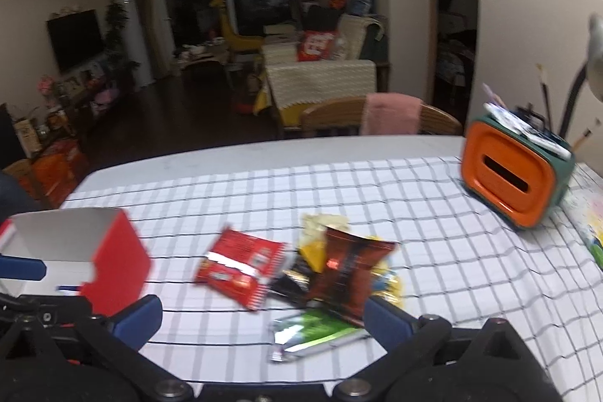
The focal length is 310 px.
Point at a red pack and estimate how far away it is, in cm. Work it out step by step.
Position in the image: (239, 266)
Opposite edges: (210, 249), (270, 278)
Apparent size = sqrt((270 - 210)**2 + (278 - 249)**2) = 67 px
Real size ~ 8.8 cm
Distance from the camera = focal length * real size / apparent size = 310 * 8.8 / 67 = 40.7 cm
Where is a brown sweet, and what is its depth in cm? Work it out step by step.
Position in the image: (341, 285)
Opposite edges: (330, 309), (361, 237)
Apparent size = sqrt((361 - 330)**2 + (309 - 237)**2) = 78 px
Real size ~ 8.3 cm
Distance from the camera = focal length * real size / apparent size = 310 * 8.3 / 78 = 33.0 cm
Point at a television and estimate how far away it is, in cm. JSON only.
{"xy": [74, 34], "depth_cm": 268.9}
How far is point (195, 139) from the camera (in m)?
2.381
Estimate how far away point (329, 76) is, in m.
1.772
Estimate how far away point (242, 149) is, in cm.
66.5
